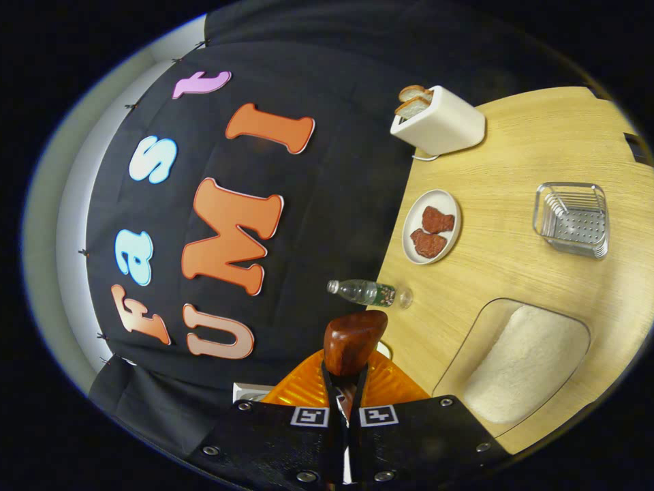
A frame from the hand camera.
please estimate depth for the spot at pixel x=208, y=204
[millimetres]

Roughly 632 mm.

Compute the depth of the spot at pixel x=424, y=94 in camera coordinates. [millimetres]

Roughly 334 mm.

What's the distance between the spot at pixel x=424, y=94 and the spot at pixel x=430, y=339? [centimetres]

Roughly 64.1 cm.

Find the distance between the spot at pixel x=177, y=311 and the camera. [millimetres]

Roughly 674 mm.

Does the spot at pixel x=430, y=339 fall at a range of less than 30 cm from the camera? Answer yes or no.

No.

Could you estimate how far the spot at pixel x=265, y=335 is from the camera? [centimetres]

Roughly 76.4 cm.

